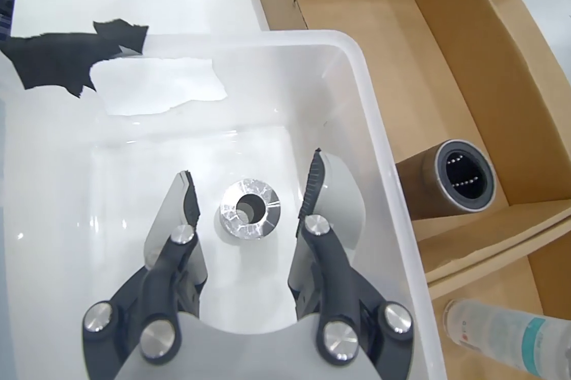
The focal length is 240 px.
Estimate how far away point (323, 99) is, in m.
0.161
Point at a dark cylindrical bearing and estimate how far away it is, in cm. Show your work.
Position in the image: (446, 185)
Opposite edges: (437, 144), (458, 215)
Size in the image = sqrt((458 - 437)^2 + (215 - 144)^2) = 74 px
Physical size ≈ 4.8 cm
Depth = focal length * physical size / size in the image = 240 * 4.8 / 74 = 15.6 cm
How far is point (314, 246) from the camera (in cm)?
8.3
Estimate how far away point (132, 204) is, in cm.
18.8
